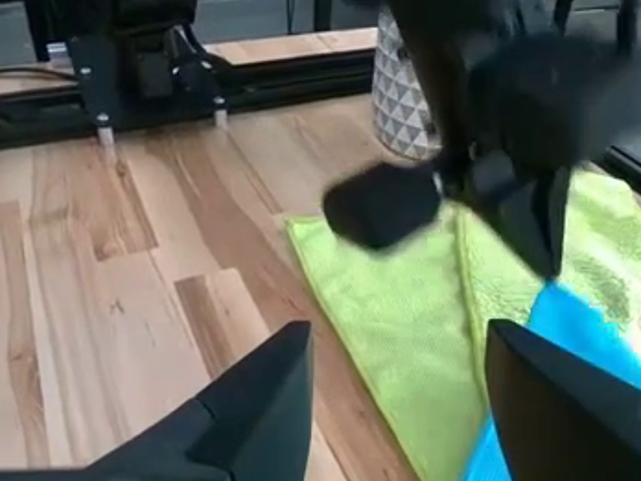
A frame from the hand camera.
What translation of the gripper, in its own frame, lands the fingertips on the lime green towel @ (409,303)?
Right by 0.031 m; down by 0.126 m; forward by 0.273 m
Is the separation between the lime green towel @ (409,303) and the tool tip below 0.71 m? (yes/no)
Yes
